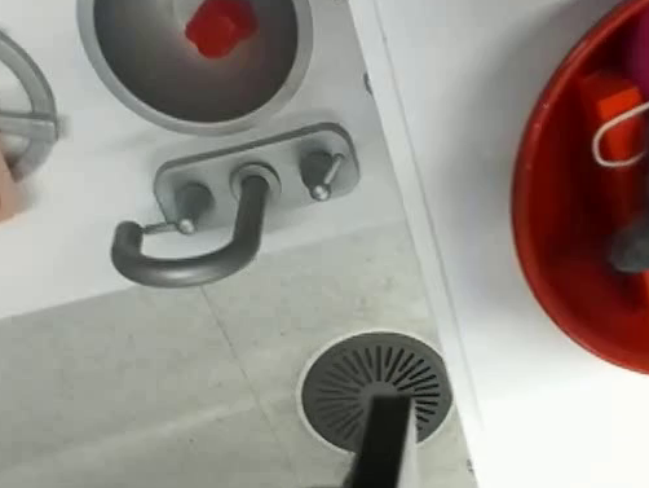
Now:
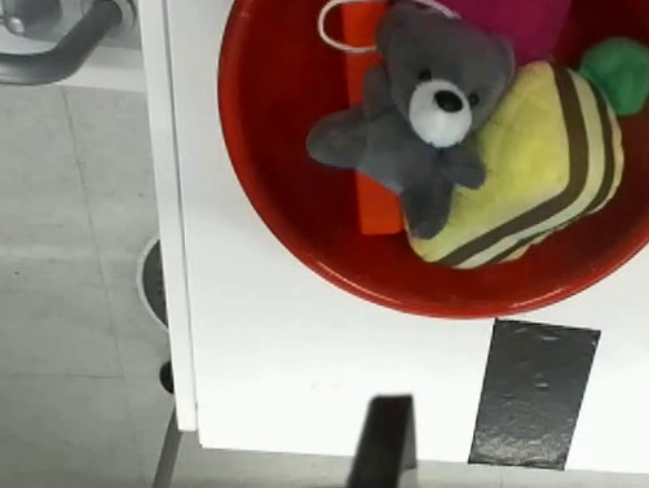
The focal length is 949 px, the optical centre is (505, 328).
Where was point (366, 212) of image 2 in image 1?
out of view
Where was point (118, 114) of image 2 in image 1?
[241, 268]
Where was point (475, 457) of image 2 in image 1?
out of view
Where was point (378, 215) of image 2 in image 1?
out of view
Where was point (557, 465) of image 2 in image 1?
out of view
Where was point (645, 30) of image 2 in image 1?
out of view
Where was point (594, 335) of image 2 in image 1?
out of view
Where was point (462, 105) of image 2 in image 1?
out of view
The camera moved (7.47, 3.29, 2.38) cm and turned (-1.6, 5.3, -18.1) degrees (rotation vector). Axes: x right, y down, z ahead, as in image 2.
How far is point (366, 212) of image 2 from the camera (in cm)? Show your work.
Match in image 1: out of view, so can't triangulate
Estimated depth ≈ 33.2 cm
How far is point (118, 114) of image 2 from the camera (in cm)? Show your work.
Match in image 1: (241, 268)
Lens distortion: small
Without the rotation = (241, 268) rotated by (1.6, -5.3, 18.1) degrees = (181, 144)
Disparity in x = 181 − 118 = 63 px
Pixels from centre = 181 − 505 = -324 px
Depth = (focal length × move right − pixels from centre × move ahead) ÷ disparity = (949 × 7.47 − (-324) × 2.38) ÷ 63 = (7089.03 − (-771.12)) ÷ 63 = 7860.15 ÷ 63 = 124.8 cm
